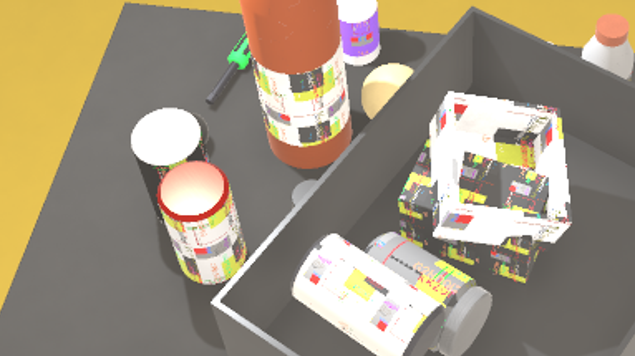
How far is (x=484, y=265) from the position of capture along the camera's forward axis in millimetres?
1149

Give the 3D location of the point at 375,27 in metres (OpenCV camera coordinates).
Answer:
(0.062, -0.160, 1.281)

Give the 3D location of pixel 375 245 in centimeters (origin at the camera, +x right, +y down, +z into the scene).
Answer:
(5.2, 6.1, 109.9)

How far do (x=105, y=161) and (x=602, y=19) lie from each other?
0.527m

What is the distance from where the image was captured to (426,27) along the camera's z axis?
223.8 cm

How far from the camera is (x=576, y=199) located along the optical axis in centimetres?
119.3

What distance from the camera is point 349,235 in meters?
1.193

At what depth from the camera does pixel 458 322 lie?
3.468 ft

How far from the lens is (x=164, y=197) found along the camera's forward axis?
1.093 meters

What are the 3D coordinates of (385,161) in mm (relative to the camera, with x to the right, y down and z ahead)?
(66, -16, 1187)

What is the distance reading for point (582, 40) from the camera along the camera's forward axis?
2.188m

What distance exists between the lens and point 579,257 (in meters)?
1.157

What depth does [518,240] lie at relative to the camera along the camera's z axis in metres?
1.087
